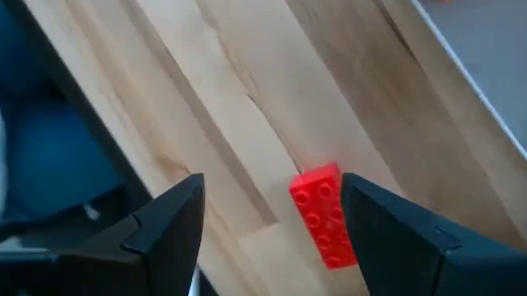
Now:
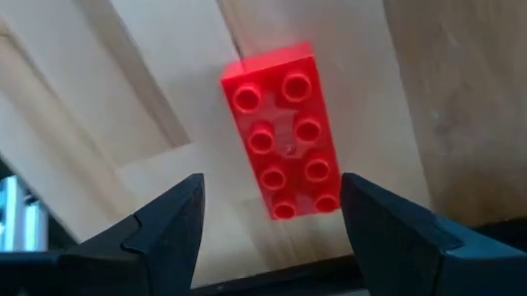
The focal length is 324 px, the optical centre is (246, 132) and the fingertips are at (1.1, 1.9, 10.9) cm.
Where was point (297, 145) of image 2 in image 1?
[332, 222]
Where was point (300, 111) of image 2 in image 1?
[330, 203]
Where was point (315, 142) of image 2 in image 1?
[341, 220]
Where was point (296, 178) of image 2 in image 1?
[335, 242]
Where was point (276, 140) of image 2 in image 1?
[321, 219]
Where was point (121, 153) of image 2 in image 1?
[239, 229]
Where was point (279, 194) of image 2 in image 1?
[328, 252]
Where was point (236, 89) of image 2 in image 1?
[295, 193]
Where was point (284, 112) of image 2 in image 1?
[323, 204]
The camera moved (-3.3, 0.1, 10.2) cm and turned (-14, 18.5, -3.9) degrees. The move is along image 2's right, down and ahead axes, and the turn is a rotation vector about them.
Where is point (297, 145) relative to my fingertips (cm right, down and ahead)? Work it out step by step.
In image 1: (332, 222)
Lens distortion: small
Corrected for the turn = (332, 222) rotated by (14, -18.5, 3.9) degrees = (221, 140)
Parallax in x = 221 - 297 = -76 px
Pixels from centre = 221 - 246 = -25 px
Depth = (focal length · move right - pixels from centre · move ahead) / parallax = (324 · (-3.3) - (-25) · 10.2) / (-76) = (-1069.2 - (-255)) / (-76) = -814.2 / (-76) = 10.7 cm
Right of the camera = (x - centre x) · depth / focal length = (297 - 246) · 10.7 / 324 = 1.7 cm
Down from the camera = (y - centre y) · depth / focal length = (145 - 132) · 10.7 / 324 = 0.4 cm
From the fingertips = (right, down, depth) - fingertips = (1.7, 0.4, 10.7) - (1.1, 1.9, 10.9) = (0.6, -1.5, -0.2) cm
Would the fingertips close on that exact spot? maybe
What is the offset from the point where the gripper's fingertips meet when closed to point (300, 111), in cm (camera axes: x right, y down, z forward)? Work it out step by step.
In image 1: (330, 203)
Lens distortion: small
Corrected for the turn = (330, 203) rotated by (14, -18.5, 3.9) degrees = (220, 123)
Parallax in x = 220 - 300 = -80 px
Pixels from centre = 220 - 246 = -26 px
Depth = (focal length · move right - pixels from centre · move ahead) / parallax = (324 · (-3.3) - (-26) · 10.2) / (-80) = (-1069.2 - (-265.2)) / (-80) = -804 / (-80) = 10.1 cm
Right of the camera = (x - centre x) · depth / focal length = (300 - 246) · 10.1 / 324 = 1.7 cm
Down from the camera = (y - centre y) · depth / focal length = (111 - 132) · 10.1 / 324 = -0.7 cm
From the fingertips = (right, down, depth) - fingertips = (1.7, -0.7, 10.1) - (1.1, 1.9, 10.9) = (0.6, -2.6, -0.8) cm
Would the fingertips close on that exact spot? no
